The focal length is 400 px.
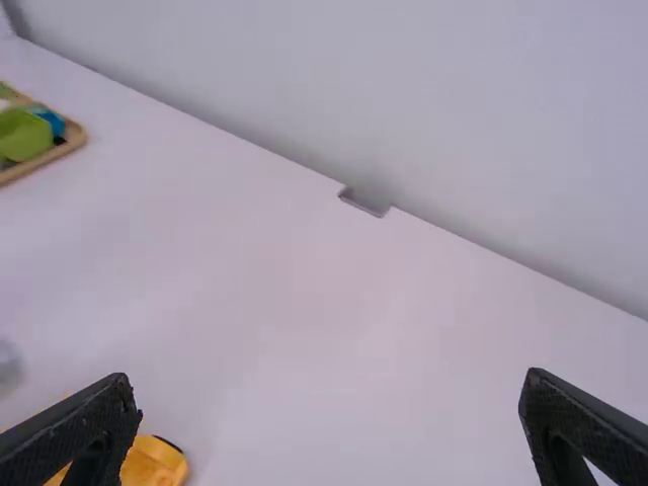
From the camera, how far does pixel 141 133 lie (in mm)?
569

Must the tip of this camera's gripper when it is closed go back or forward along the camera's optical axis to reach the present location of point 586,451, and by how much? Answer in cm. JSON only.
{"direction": "back", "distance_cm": 2.4}

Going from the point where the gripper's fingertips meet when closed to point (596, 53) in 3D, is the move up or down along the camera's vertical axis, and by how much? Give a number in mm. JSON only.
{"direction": "up", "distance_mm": 194}

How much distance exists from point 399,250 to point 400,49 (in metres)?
0.215

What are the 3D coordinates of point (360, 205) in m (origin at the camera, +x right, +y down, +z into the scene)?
(0.046, -0.054, 0.508)

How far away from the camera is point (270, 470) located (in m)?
0.294

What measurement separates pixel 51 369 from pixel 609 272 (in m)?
0.553

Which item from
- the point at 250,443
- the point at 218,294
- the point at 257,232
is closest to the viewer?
the point at 250,443

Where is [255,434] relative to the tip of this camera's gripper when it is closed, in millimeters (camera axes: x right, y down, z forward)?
(-55, 112, 215)

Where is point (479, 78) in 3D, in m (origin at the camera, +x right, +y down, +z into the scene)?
(0.150, -0.164, 0.382)

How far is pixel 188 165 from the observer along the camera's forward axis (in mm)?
529

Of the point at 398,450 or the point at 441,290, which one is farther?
the point at 441,290

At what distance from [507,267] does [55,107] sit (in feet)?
2.210

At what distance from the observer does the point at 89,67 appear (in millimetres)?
723

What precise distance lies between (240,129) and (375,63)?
255 mm

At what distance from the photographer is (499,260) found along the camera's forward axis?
463 mm

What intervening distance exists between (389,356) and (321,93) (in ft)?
1.062

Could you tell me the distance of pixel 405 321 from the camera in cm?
39.5

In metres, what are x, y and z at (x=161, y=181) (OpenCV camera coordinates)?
(-0.207, -0.084, 0.501)

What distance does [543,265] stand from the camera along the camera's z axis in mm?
467

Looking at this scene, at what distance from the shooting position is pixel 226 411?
0.320 metres

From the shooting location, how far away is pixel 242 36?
19.83 inches

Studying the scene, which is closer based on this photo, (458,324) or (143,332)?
(143,332)

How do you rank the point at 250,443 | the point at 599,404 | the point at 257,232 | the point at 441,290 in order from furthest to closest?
1. the point at 257,232
2. the point at 441,290
3. the point at 250,443
4. the point at 599,404

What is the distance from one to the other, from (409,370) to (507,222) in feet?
0.718

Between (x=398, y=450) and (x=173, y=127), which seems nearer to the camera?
(x=398, y=450)

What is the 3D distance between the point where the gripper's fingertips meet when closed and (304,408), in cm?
25.3
